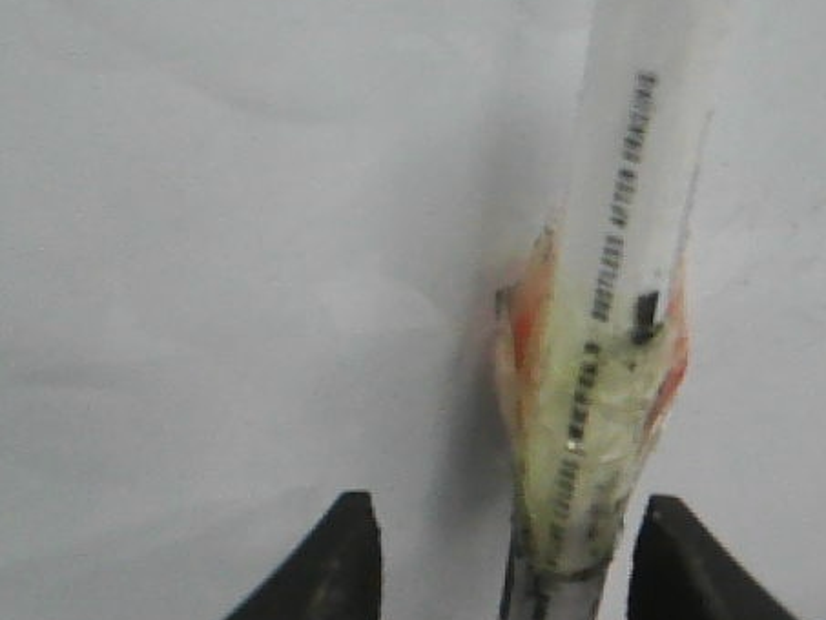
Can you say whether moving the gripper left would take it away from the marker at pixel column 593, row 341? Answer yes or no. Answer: Yes.
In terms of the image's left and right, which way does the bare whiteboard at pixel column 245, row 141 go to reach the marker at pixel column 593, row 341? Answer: right
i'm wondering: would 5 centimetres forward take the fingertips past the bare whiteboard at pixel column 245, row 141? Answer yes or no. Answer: Yes.
